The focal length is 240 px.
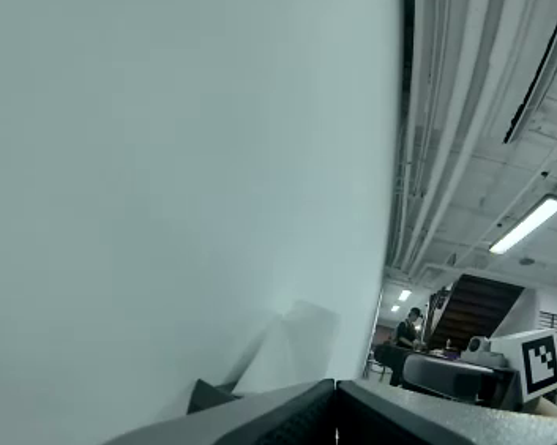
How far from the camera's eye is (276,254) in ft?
0.85

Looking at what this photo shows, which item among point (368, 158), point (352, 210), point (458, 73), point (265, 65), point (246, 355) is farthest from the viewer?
point (458, 73)

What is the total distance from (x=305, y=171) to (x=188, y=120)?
179 millimetres

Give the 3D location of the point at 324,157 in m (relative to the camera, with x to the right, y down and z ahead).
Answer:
(0.064, -0.096, 0.342)

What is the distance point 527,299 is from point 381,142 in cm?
440.6

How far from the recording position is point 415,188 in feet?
6.41

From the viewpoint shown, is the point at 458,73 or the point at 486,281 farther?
the point at 486,281

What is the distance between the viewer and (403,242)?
2920mm

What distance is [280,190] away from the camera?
9.69 inches

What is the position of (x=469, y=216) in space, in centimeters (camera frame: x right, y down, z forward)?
(224.8, -15.4, 230.2)

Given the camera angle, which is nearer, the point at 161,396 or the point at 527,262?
the point at 161,396

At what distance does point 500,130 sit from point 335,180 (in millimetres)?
1644

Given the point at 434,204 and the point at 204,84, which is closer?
the point at 204,84

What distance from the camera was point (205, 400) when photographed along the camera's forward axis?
14.7 centimetres

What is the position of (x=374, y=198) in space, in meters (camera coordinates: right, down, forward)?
(0.386, -0.109, 0.924)

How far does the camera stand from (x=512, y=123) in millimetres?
1060

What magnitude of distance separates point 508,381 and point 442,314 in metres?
4.61

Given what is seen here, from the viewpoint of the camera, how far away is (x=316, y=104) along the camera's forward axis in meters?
0.29

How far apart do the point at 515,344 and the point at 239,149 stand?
0.31m

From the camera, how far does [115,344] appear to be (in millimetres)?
106

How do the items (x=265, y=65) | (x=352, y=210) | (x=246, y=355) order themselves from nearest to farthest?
(x=265, y=65) < (x=246, y=355) < (x=352, y=210)

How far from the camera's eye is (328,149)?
13.99 inches

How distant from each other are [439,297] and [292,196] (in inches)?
186.27
